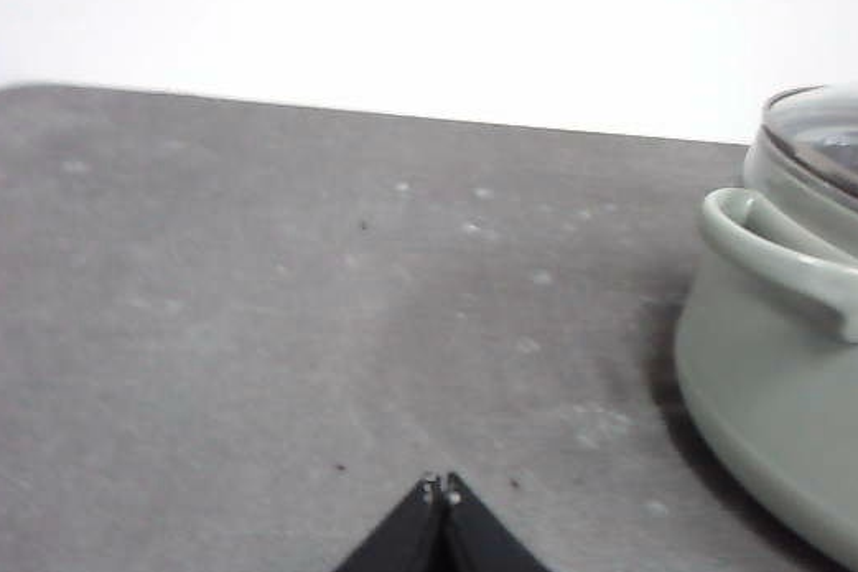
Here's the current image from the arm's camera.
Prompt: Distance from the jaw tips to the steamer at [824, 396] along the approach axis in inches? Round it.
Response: 5 inches ahead.

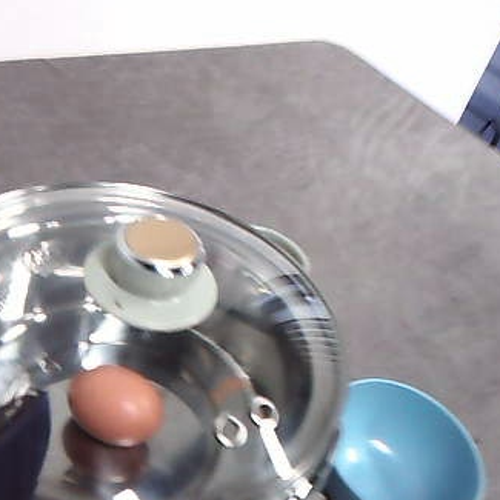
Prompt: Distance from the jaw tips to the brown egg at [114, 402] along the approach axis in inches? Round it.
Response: 9 inches ahead.

